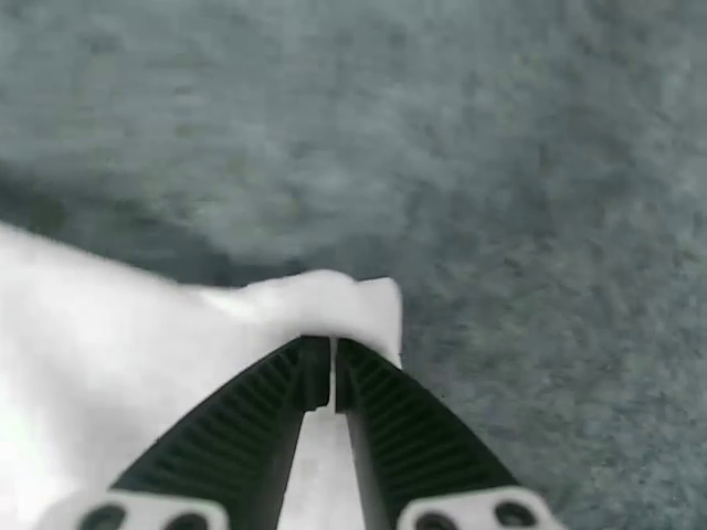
Say the depth of the spot at pixel column 74, row 209. (in metres) Answer in JSON.
Answer: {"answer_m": 0.117}
Estimate the distance from the camera to the spot at pixel column 275, row 289. (in metres) Answer in JSON.
Answer: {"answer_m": 0.126}
which is deeper the spot at pixel column 674, row 317 or the spot at pixel column 48, row 293
Answer in JSON.
Answer: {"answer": "spot at pixel column 674, row 317"}
